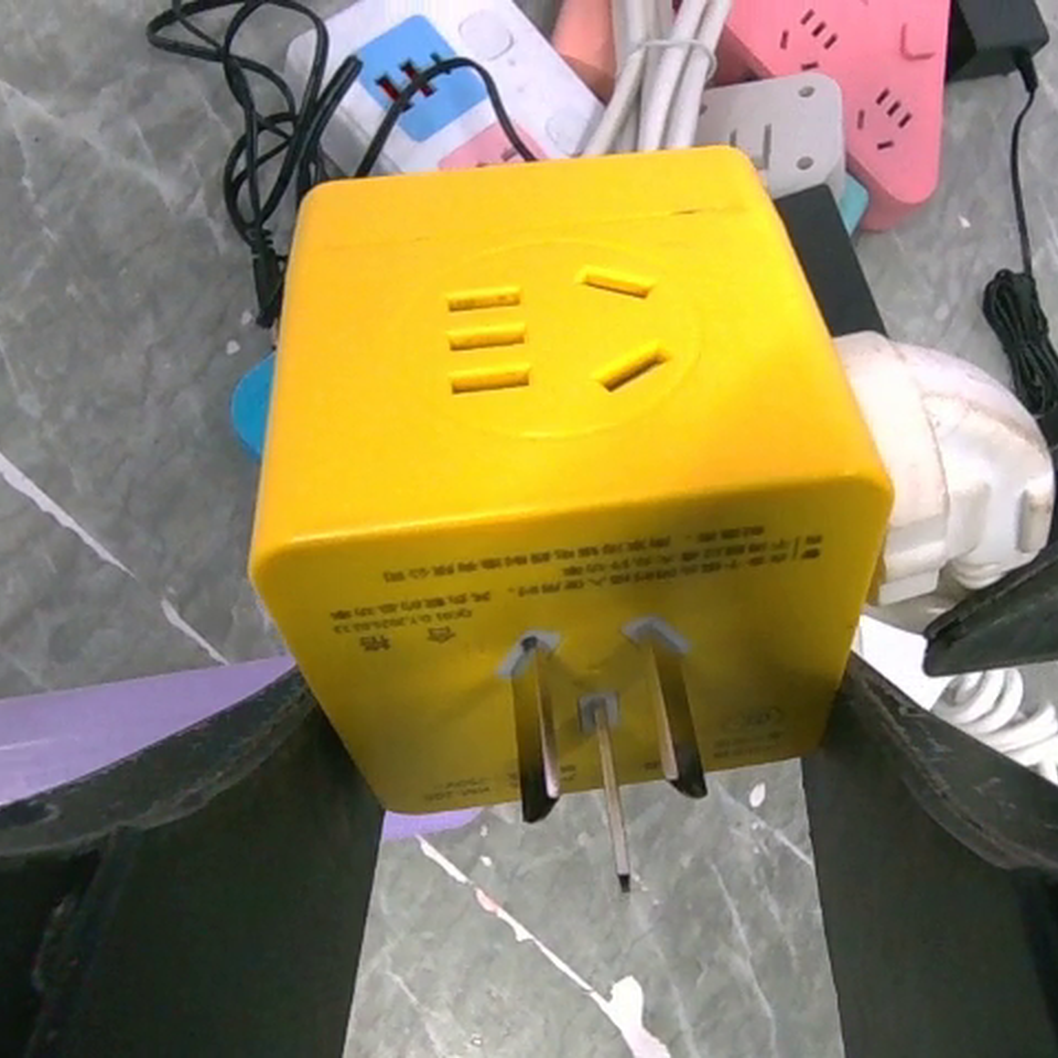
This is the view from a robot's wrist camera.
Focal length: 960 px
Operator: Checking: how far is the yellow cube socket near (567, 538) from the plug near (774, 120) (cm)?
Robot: Around 29.9 cm, point to point.
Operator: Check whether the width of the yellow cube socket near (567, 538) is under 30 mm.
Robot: Nope
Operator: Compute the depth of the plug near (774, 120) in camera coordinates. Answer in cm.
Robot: Somewhere near 34.0 cm.
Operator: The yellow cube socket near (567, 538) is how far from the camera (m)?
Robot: 0.086 m or so.
